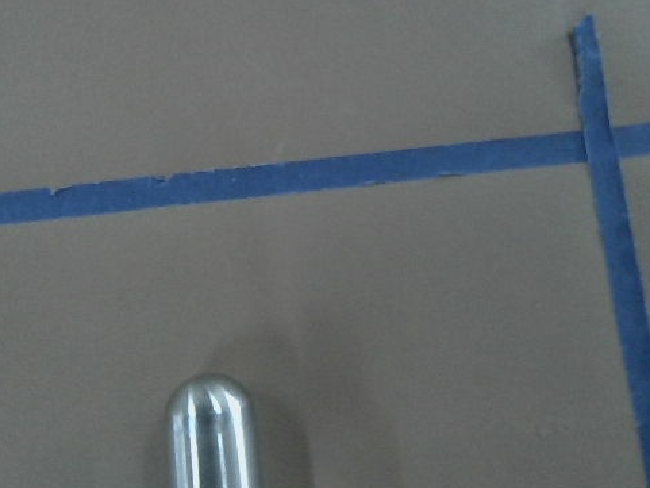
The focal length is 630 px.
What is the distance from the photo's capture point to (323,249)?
18.9 centimetres

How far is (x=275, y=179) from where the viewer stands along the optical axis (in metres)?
0.190

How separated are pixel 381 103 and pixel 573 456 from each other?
0.387ft

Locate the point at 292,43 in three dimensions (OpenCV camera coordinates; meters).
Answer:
(-0.010, -0.062, 0.193)

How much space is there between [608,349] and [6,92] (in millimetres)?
198

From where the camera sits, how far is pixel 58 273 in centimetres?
18.5

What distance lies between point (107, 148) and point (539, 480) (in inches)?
6.34

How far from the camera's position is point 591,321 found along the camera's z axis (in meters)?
0.191

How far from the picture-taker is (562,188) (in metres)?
0.193

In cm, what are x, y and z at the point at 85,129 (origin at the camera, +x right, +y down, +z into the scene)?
(-7.3, -3.5, 18.9)

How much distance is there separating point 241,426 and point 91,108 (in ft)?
0.344

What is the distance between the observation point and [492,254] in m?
0.191

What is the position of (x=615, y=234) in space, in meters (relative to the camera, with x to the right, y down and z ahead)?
(0.087, -0.003, 0.193)

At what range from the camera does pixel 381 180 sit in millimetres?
191

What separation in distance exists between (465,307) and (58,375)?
12.2 centimetres

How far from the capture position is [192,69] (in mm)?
191

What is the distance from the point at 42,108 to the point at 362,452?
0.462ft

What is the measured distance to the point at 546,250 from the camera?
0.629 feet
